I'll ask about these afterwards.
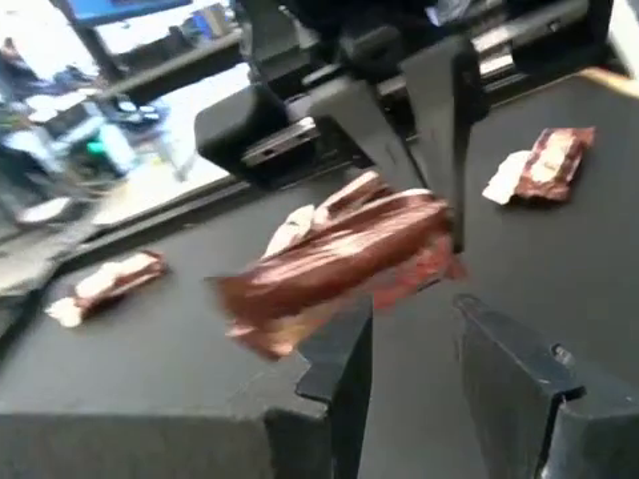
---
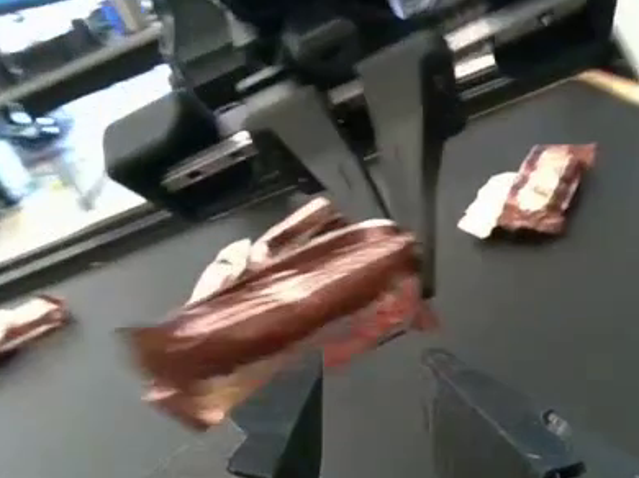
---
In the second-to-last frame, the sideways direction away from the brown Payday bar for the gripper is right.
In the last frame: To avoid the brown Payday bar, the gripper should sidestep right.
